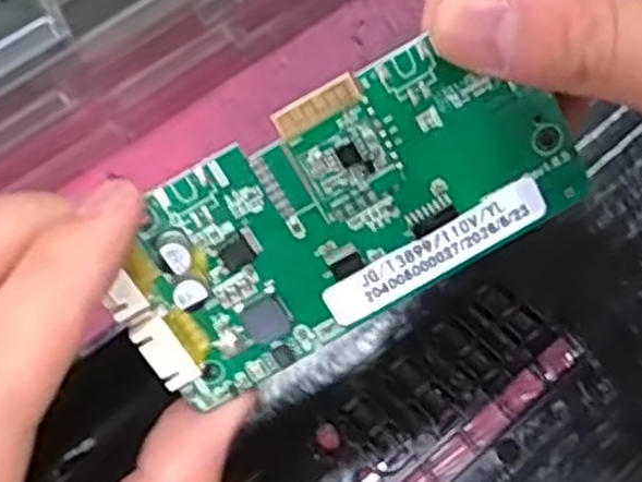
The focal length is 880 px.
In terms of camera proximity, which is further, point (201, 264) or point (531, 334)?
point (531, 334)

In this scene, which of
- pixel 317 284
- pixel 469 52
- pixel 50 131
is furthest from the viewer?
pixel 50 131

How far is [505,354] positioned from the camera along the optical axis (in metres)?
0.278

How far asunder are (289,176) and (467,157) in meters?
0.036

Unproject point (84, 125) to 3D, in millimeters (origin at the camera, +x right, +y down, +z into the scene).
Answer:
(-81, -39, 303)

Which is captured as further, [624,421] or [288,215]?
[624,421]

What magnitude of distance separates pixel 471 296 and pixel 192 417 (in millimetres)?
126

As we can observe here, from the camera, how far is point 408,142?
171mm

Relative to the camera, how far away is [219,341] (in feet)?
0.591

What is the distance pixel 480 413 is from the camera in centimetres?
27.3

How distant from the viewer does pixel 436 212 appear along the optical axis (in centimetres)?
17.8

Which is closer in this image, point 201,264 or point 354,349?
point 201,264

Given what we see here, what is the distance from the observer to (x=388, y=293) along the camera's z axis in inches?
7.22

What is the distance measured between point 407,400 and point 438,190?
114mm

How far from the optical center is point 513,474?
0.872 ft

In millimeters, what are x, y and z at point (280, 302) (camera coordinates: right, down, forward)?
(-8, 13, 180)

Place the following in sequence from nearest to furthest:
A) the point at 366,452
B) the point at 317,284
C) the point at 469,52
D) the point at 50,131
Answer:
the point at 469,52 < the point at 317,284 < the point at 366,452 < the point at 50,131

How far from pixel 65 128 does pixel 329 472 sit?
5.64 inches

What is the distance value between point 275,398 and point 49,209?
0.131 metres

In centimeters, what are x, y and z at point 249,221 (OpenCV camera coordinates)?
(-1.4, -0.4, 17.2)

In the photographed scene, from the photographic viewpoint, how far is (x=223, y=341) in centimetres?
18.0

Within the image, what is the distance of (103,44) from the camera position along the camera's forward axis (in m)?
0.294
